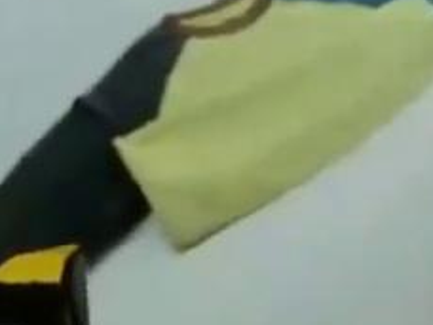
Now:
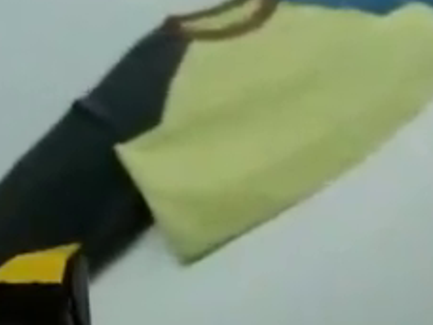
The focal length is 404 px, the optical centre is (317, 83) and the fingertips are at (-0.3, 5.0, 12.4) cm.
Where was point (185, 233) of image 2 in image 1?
[180, 221]
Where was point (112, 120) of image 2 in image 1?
[112, 116]
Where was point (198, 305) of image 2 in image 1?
[194, 291]
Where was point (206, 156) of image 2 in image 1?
[201, 148]
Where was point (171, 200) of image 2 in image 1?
[168, 191]
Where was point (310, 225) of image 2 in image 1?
[303, 212]
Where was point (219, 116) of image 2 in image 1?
[215, 110]
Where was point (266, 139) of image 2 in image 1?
[260, 130]
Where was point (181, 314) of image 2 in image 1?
[176, 300]
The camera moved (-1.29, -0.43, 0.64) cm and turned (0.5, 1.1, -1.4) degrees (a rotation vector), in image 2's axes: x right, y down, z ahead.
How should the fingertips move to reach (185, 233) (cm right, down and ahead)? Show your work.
Same point in image 1: (180, 221)
Lens distortion: significant, but it mostly cancels in the depth
Without the rotation = (180, 221) rotated by (-0.5, -1.1, 1.4) degrees = (167, 222)
Disparity in x = 167 - 185 = -18 px
Pixels from centre = 167 - 317 = -150 px
Depth = (focal length * move right - pixels from centre * move ahead) / disparity = (404 * (-1.29) - (-150) * 0.64) / (-18) = (-521.16 - (-96)) / (-18) = -425.16 / (-18) = 23.6 cm
Right of the camera ~ -8.5 cm
Down from the camera ~ 9.5 cm
From the fingertips = (right, down, depth) - fingertips = (-8.5, 9.5, 23.6) - (-0.3, 5.0, 12.4) = (-8.2, 4.5, 11.2) cm
Would closing now pinch that exact spot? no
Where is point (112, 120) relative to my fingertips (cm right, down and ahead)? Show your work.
Same point in image 1: (112, 116)
Lens distortion: too large to triangulate
Depth ~ 31.1 cm
Right of the camera ~ -17.4 cm
Down from the camera ~ 3.1 cm
From the fingertips = (right, down, depth) - fingertips = (-17.4, 3.1, 31.1) - (-0.3, 5.0, 12.4) = (-17.1, -1.9, 18.7) cm
Would closing now pinch that exact spot? no
